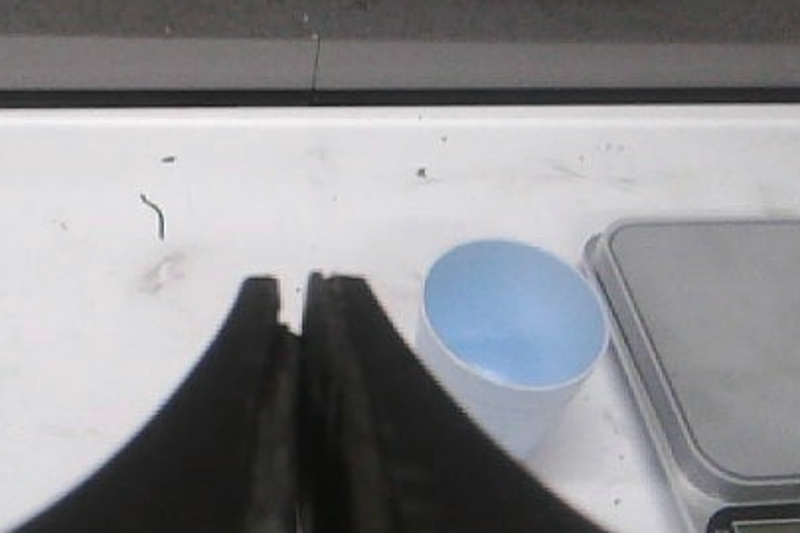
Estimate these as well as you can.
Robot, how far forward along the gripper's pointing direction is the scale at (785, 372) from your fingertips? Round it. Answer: about 27 centimetres
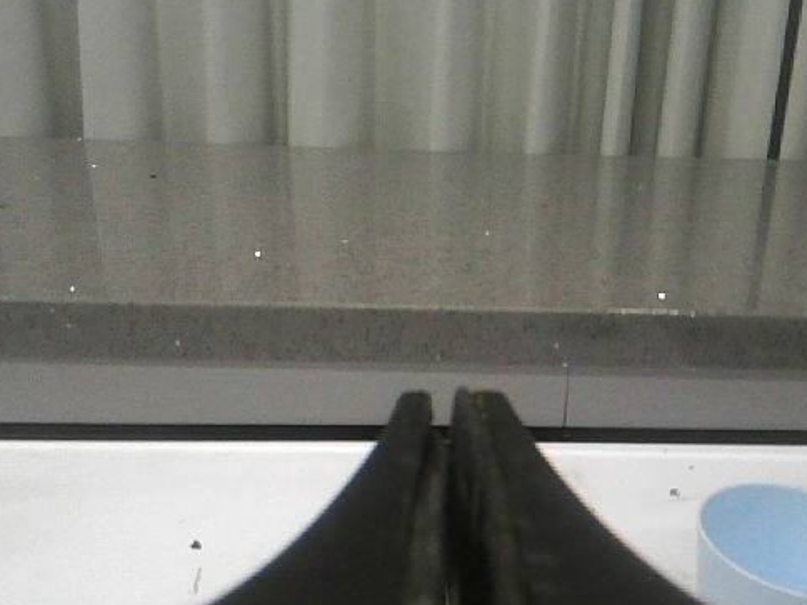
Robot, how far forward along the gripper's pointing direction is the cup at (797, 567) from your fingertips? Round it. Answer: about 20 centimetres
